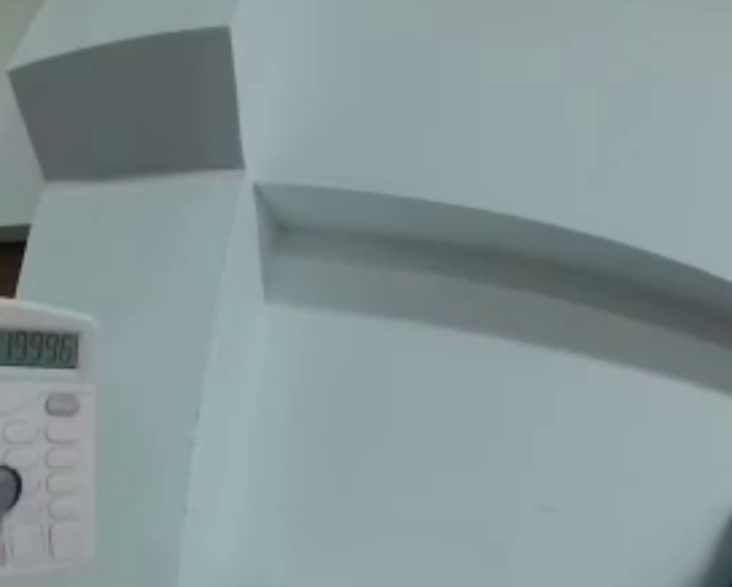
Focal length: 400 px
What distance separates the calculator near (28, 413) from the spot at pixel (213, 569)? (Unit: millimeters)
623

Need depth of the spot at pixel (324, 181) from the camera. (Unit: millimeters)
641

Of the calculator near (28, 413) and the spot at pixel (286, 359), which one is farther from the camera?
spot at pixel (286, 359)

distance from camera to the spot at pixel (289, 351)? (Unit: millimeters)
737

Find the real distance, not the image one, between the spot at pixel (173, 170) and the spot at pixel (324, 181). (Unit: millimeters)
243

